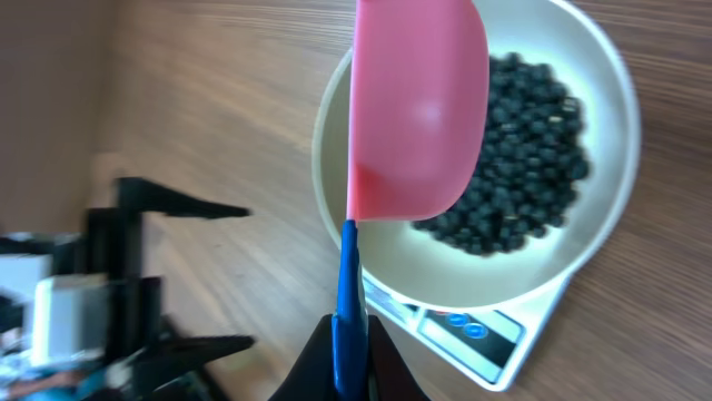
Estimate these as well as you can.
Is the spot at (x=559, y=323) less than 60 centimeters away from where the picture was taken? yes
Is the camera more than 100 centimeters away from the spot at (x=28, y=89)? no
Estimate how far the spot at (x=601, y=280) lies from the spot at (x=559, y=323) in the physical scene. Round it. 4 centimeters
What's the camera depth reading for the spot at (x=601, y=280)? Round it. 23 centimeters
